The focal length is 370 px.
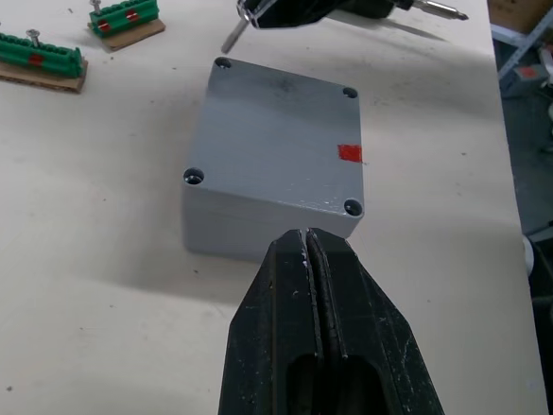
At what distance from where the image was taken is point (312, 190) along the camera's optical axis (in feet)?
0.489

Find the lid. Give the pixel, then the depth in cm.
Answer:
[284, 142], 16.0 cm

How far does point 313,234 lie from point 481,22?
389 mm

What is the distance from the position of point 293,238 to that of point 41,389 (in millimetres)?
130

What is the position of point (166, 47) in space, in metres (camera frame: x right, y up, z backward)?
(-0.077, 0.113, -0.260)

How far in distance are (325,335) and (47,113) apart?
0.215 metres

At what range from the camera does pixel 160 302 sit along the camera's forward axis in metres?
0.168

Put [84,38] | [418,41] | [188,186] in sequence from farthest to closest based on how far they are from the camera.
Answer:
[418,41] > [84,38] > [188,186]

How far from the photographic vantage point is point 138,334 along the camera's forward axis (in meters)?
0.159

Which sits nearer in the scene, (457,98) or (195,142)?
(195,142)

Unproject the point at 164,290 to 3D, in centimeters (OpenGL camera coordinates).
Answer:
(-5.2, -3.9, -17.1)

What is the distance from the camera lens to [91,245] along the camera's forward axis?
17.4cm

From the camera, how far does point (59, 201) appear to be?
181mm

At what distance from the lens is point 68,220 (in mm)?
177

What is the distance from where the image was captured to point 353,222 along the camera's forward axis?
14.9cm

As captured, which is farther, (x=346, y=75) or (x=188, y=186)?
(x=346, y=75)

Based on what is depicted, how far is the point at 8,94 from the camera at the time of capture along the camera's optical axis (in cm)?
20.9

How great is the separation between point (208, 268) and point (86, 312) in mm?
56
